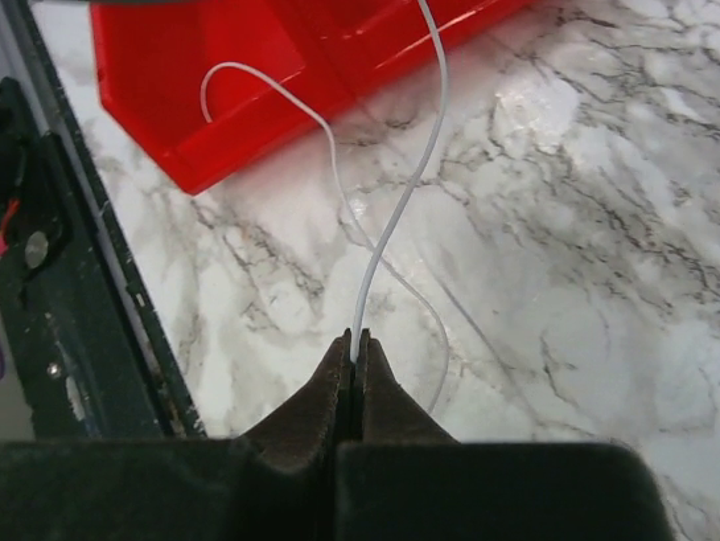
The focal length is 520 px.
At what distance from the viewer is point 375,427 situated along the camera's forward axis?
0.08 metres

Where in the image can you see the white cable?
(424,160)

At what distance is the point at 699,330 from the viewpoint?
19.1cm

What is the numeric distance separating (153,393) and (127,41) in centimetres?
21.7

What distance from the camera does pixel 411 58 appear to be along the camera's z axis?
0.790ft

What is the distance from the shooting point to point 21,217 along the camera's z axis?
1.469 ft

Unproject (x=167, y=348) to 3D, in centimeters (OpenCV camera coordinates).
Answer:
(-12.8, 5.2, 34.9)

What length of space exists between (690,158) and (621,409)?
0.10 m

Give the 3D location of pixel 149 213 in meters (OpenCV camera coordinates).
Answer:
(-0.148, -0.040, 0.371)

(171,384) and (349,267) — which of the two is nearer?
(349,267)

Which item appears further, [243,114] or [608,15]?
[243,114]

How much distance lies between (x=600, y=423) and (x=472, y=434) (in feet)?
0.18

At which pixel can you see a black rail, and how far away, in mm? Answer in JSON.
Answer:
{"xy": [74, 304], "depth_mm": 404}

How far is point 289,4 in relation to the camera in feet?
0.76

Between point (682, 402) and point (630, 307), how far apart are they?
40 mm

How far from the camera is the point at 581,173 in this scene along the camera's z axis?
0.22 m

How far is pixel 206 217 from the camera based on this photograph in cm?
34.0

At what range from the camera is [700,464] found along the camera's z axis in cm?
18.6

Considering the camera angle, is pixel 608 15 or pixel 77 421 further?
pixel 77 421
